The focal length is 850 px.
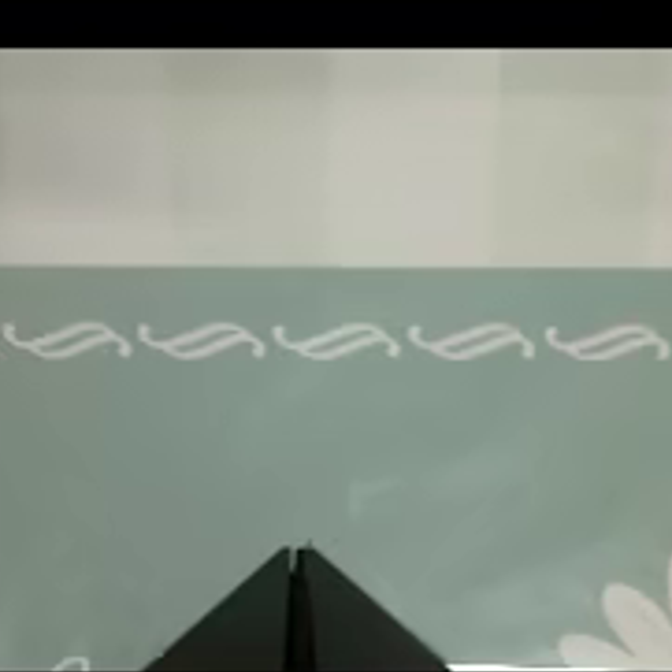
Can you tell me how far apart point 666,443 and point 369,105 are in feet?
0.401

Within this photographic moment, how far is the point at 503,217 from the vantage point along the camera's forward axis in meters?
0.227

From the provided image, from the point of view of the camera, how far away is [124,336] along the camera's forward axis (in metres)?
0.225

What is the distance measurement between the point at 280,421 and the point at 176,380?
0.031m

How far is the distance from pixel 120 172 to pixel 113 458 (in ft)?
0.255

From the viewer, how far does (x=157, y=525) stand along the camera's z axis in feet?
0.785

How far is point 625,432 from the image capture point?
23.8cm

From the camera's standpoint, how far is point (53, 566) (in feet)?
0.790

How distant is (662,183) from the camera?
9.02 inches

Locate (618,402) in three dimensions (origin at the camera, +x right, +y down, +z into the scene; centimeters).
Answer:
(7.7, 1.8, 23.6)

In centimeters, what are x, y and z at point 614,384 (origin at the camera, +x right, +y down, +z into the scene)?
(7.5, 1.3, 23.5)

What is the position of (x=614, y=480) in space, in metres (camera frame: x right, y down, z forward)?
(0.078, 0.041, 0.240)

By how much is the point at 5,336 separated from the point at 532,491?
5.96 inches

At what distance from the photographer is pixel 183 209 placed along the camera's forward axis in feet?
0.732

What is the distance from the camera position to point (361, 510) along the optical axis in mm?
240

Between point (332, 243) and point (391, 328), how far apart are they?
28 millimetres

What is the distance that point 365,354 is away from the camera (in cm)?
23.0

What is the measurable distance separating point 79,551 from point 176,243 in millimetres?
94
